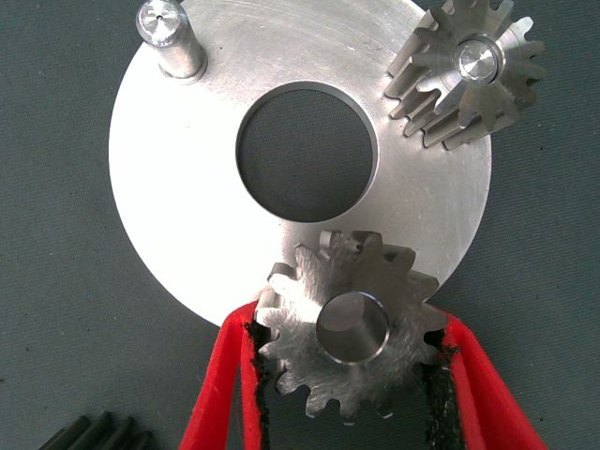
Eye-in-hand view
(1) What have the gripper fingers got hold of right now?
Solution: a metal gear
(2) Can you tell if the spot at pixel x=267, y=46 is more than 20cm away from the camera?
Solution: no
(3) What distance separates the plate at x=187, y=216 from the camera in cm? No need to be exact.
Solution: 12
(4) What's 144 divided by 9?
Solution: 16
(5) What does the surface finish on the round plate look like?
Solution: It's bare shiny metal with fine curved machining marks.
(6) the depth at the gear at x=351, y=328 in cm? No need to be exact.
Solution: 8
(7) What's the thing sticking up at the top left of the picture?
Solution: a bare metal pin
